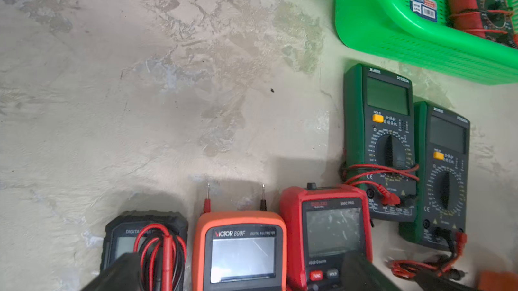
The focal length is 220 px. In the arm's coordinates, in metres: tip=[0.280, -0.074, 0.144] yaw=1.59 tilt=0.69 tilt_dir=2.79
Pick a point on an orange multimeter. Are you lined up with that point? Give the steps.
Orange multimeter: pixel (238, 272)
Where the gripper would land if lowered straight down: (215, 226)
Error right in the picture: about 0.020 m
Error up in the picture: about -0.034 m
Picture right, in the arm's axes = (cos(yaw), sin(yaw)) = (cos(1.59), sin(1.59)) = (-0.019, 1.000)
Picture up, in the arm's axes = (-sin(yaw), cos(yaw)) = (-1.000, -0.019)
Move = error right * picture right + error up * picture up = 0.020 * (-0.019, 1.000) + (-0.034) * (-1.000, -0.019) = (0.034, 0.021) m
Goal = tip + move = (0.280, -0.074) + (0.034, 0.021) = (0.314, -0.053) m
Length of the move = sqrt(0.034^2 + 0.021^2) = 0.040 m
Lined up (within 0.02 m)? 0.040 >= 0.02, so no
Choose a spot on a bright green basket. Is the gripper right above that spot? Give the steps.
Bright green basket: pixel (380, 28)
Where the gripper would land if lowered straight down: (215, 226)
Error right in the picture: about 0.164 m
Error up in the picture: about 0.181 m
Picture right, in the arm's axes = (cos(yaw), sin(yaw)) = (cos(1.59), sin(1.59)) = (-0.019, 1.000)
Picture up, in the arm's axes = (-sin(yaw), cos(yaw)) = (-1.000, -0.019)
Move = error right * picture right + error up * picture up = 0.164 * (-0.019, 1.000) + 0.181 * (-1.000, -0.019) = (-0.184, 0.161) m
Goal = tip + move = (0.280, -0.074) + (-0.184, 0.161) = (0.096, 0.087) m
Length of the move = sqrt((-0.184)^2 + 0.161^2) = 0.244 m
Lined up (within 0.02 m)? 0.244 >= 0.02, so no
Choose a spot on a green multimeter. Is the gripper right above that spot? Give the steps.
Green multimeter: pixel (442, 128)
Where the gripper would land if lowered straight down: (215, 226)
Error right in the picture: about 0.295 m
Error up in the picture: about 0.096 m
Picture right, in the arm's axes = (cos(yaw), sin(yaw)) = (cos(1.59), sin(1.59)) = (-0.019, 1.000)
Picture up, in the arm's axes = (-sin(yaw), cos(yaw)) = (-1.000, -0.019)
Move = error right * picture right + error up * picture up = 0.295 * (-0.019, 1.000) + 0.096 * (-1.000, -0.019) = (-0.102, 0.293) m
Goal = tip + move = (0.280, -0.074) + (-0.102, 0.293) = (0.178, 0.219) m
Length of the move = sqrt((-0.102)^2 + 0.293^2) = 0.310 m
Lined up (within 0.02 m)? 0.310 >= 0.02, so no
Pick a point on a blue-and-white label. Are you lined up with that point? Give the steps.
Blue-and-white label: pixel (423, 5)
Where the gripper would land if lowered straight down: (215, 226)
Error right in the picture: about 0.312 m
Error up in the picture: about 0.278 m
Picture right, in the arm's axes = (cos(yaw), sin(yaw)) = (cos(1.59), sin(1.59)) = (-0.019, 1.000)
Picture up, in the arm's axes = (-sin(yaw), cos(yaw)) = (-1.000, -0.019)
Move = error right * picture right + error up * picture up = 0.312 * (-0.019, 1.000) + 0.278 * (-1.000, -0.019) = (-0.284, 0.307) m
Goal = tip + move = (0.280, -0.074) + (-0.284, 0.307) = (-0.004, 0.233) m
Length of the move = sqrt((-0.284)^2 + 0.307^2) = 0.418 m
Lined up (within 0.02 m)? 0.418 >= 0.02, so no
